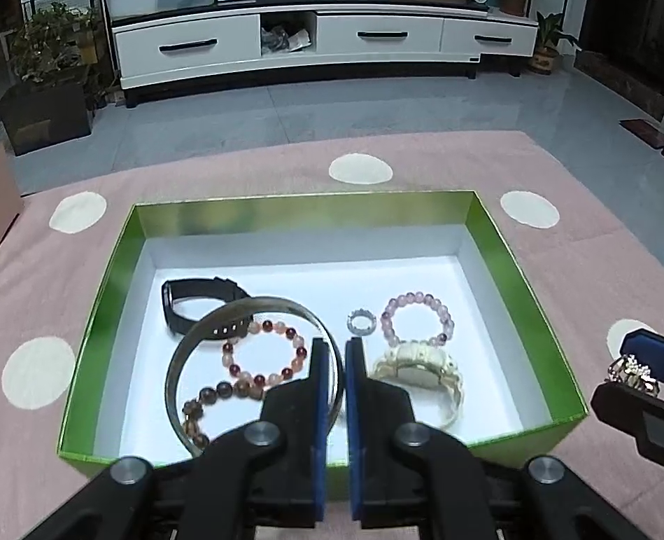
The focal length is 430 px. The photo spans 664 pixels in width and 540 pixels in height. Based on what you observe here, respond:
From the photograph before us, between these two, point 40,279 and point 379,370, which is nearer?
point 379,370

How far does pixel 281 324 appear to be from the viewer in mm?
318

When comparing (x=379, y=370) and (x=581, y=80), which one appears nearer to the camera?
(x=379, y=370)

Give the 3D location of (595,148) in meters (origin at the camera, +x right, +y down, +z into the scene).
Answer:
(1.132, -0.504, 1.543)

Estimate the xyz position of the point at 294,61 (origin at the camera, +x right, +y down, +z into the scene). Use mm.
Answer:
(-161, -890, 1687)

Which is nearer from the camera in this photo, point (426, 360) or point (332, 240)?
point (426, 360)

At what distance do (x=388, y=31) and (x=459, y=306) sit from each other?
1.72m

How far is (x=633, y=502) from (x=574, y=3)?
291.2 cm

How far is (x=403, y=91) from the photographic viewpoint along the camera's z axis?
1789mm

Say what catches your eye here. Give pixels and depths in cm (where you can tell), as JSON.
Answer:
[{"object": "pale watch", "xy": [420, 367], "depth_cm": 26.2}, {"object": "green box", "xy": [529, 304], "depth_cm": 25.8}, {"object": "black band", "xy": [193, 290]}, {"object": "silver bangle", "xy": [189, 344]}]

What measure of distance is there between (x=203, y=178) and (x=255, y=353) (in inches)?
9.42

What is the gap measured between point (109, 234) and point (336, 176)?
0.25 meters

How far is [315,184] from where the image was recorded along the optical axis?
1.517 ft

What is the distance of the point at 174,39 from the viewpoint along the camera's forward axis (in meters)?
1.46

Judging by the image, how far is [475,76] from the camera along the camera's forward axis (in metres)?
1.99

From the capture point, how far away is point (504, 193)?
0.46 m

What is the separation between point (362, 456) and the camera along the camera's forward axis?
8.0 cm

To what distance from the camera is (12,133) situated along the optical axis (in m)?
1.30
